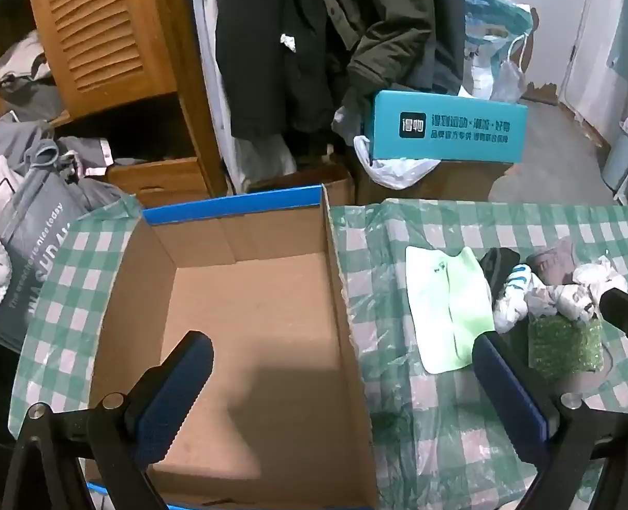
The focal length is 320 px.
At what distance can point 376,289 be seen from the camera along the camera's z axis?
0.36m

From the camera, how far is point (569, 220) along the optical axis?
0.40 metres

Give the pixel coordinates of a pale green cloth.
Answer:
[449,307]

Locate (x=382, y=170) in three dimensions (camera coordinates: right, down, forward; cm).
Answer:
(13.0, -16.3, 58.5)

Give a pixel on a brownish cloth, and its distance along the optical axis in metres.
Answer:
(555, 265), 0.318 metres

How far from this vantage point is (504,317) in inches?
12.14

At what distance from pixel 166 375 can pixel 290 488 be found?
0.832 feet

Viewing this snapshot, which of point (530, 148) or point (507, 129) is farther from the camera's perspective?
point (530, 148)

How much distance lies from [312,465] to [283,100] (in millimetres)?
612

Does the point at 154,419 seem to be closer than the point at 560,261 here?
Yes

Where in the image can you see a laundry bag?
(32, 244)

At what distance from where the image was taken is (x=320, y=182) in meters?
0.80

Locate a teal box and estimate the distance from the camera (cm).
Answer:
(447, 133), 54.7 cm

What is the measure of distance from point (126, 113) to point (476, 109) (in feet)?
3.31

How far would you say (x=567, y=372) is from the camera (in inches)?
10.17

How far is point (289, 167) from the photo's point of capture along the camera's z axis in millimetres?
902

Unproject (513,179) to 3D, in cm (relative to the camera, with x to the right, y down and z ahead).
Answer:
(74.3, -27.9, 99.5)

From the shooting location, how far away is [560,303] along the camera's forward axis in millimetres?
268

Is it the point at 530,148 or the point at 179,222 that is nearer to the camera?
the point at 179,222

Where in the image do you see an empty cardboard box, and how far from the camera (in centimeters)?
(260,348), 34.2 centimeters

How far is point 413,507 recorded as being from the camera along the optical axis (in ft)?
0.70

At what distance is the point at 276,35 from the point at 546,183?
111.5 centimetres
